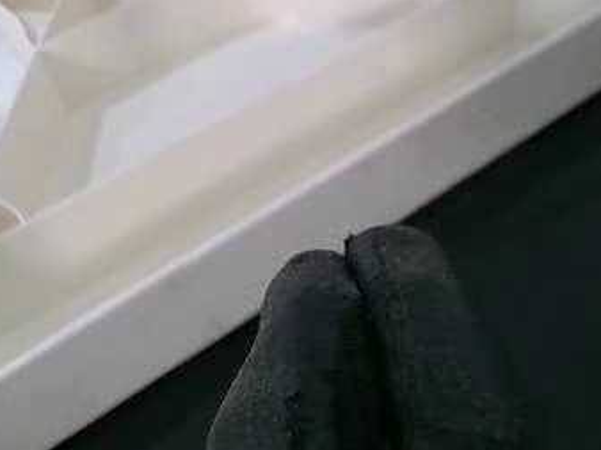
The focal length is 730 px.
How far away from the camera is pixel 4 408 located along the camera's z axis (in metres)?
0.16

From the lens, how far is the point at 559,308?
18.1 centimetres

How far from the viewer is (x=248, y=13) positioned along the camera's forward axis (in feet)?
0.94

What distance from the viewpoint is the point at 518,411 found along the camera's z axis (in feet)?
0.20

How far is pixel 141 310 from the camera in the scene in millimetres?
162

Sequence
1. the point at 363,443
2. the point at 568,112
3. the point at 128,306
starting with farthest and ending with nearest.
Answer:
the point at 568,112, the point at 128,306, the point at 363,443

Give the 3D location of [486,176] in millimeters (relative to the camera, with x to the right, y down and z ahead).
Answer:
(54, -14, 213)

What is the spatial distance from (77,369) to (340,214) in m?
0.07

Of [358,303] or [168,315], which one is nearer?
[358,303]

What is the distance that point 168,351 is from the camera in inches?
6.87

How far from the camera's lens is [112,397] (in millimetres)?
173

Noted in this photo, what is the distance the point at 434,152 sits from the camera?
190 millimetres

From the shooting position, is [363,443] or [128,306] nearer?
[363,443]

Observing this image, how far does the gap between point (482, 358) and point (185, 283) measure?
0.11 meters

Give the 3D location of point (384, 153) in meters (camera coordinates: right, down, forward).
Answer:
(0.021, -0.018, 0.179)

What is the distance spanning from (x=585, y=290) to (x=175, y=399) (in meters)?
0.11

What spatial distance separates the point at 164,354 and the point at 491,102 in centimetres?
10.7

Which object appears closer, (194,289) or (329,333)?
(329,333)

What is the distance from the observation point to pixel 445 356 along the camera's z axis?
0.217 feet

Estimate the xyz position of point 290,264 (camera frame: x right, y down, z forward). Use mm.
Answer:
(-1, 5, 92)

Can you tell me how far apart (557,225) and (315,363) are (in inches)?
5.84

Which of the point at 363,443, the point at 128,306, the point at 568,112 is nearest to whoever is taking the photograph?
the point at 363,443

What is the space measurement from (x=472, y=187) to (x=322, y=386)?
0.16 m
